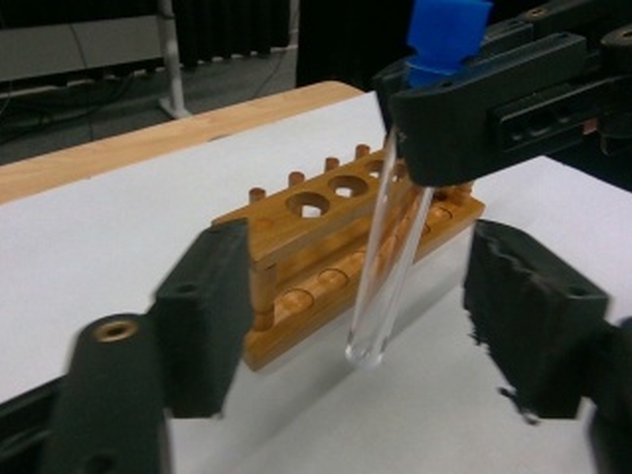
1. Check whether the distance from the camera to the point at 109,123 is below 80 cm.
No.
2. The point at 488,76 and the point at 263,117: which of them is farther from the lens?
point at 263,117
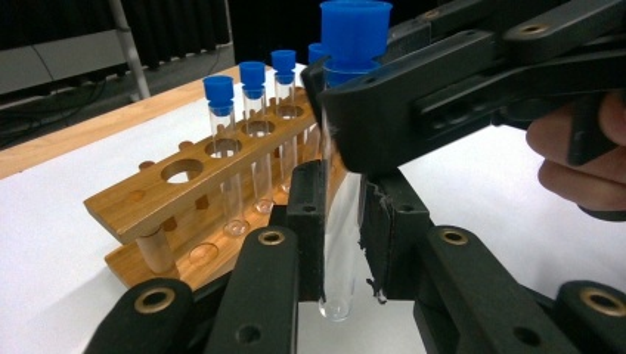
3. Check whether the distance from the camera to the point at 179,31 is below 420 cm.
Yes.
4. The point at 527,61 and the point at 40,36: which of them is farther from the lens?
point at 40,36
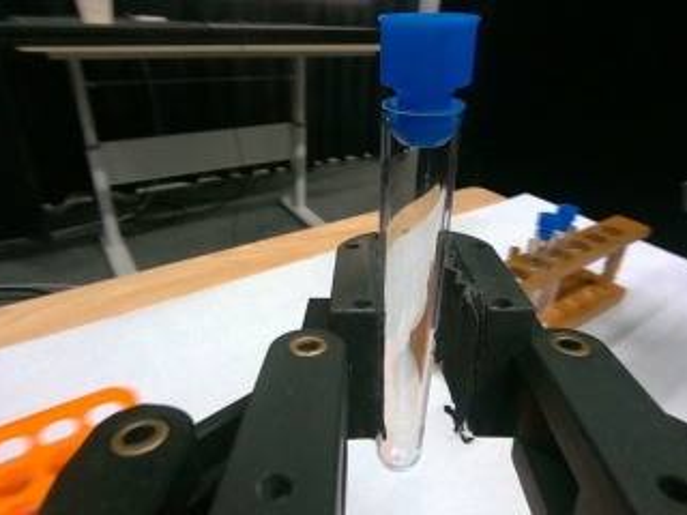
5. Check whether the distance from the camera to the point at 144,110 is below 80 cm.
No.
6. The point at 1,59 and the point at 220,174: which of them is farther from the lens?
point at 220,174
